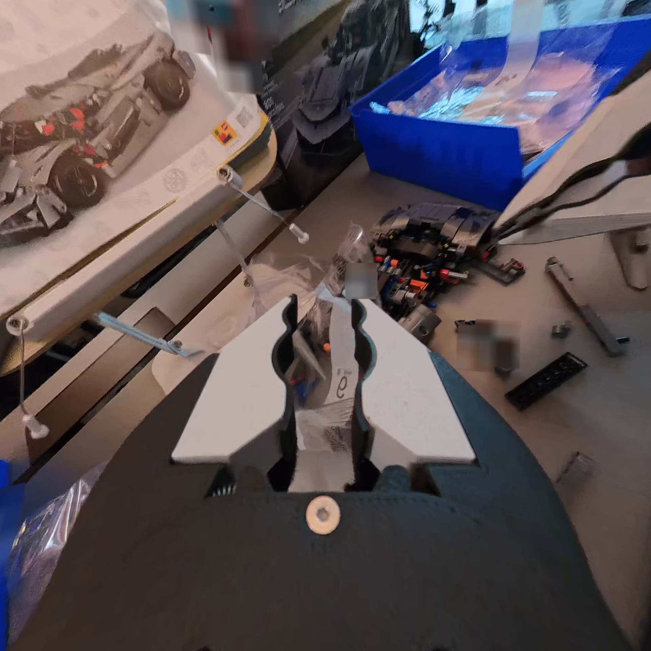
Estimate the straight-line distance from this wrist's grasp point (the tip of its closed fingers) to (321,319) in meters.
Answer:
0.15

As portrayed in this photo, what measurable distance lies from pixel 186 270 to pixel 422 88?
20.41 inches

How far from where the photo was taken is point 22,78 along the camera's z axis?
0.670 ft

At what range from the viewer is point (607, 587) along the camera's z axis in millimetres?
156

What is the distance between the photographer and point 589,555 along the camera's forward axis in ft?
0.54

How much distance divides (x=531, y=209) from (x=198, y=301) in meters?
0.45

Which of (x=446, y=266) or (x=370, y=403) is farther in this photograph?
(x=446, y=266)

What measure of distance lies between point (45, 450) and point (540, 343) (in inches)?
23.99

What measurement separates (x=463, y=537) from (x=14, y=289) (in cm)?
29.2

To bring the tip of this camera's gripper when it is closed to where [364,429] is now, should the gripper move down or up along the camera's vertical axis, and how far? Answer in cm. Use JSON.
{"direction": "down", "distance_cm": 4.2}

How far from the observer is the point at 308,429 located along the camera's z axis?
20.8 cm

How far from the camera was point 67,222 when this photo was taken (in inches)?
8.04

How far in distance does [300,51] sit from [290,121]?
3.38 inches

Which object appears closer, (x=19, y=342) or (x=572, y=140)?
(x=572, y=140)

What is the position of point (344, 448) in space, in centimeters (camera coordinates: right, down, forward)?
(1.5, 9.6, 21.3)

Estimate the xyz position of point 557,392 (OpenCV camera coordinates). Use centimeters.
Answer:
(18.5, 5.3, 21.8)

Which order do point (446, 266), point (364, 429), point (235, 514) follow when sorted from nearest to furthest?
point (235, 514)
point (364, 429)
point (446, 266)

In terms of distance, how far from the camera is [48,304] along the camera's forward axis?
7.88 inches

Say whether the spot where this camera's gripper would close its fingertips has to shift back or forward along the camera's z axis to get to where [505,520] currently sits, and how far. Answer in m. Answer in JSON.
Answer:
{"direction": "back", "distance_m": 0.100}

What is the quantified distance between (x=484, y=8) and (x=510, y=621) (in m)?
0.63

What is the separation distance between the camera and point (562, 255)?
0.925ft

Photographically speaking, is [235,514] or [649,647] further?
[649,647]

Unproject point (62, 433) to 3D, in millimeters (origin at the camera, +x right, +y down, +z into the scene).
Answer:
(-368, 151, 383)

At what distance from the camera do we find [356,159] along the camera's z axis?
54.5 centimetres

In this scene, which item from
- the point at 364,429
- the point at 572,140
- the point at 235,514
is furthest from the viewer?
the point at 572,140

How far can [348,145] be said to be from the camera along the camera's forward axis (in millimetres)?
522

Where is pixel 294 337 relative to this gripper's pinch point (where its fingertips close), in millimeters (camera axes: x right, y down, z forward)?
(-36, 29, 162)
